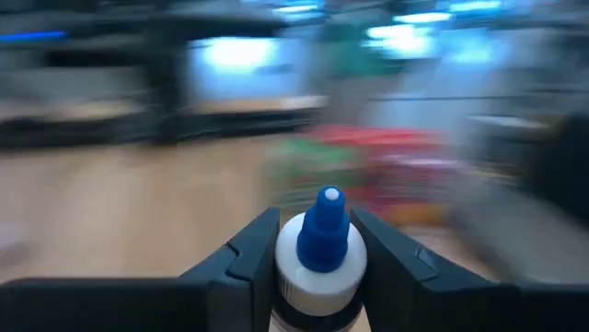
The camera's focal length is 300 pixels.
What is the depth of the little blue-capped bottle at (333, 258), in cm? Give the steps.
Physical size: about 2.5 cm
Edges: (275, 258), (366, 258)
Apparent size = 366 - 275 = 91 px
Distance from the camera = focal length * physical size / apparent size = 300 * 2.5 / 91 = 8.2 cm
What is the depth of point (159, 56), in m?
0.456
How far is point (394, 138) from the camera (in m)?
0.357
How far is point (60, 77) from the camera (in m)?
0.683
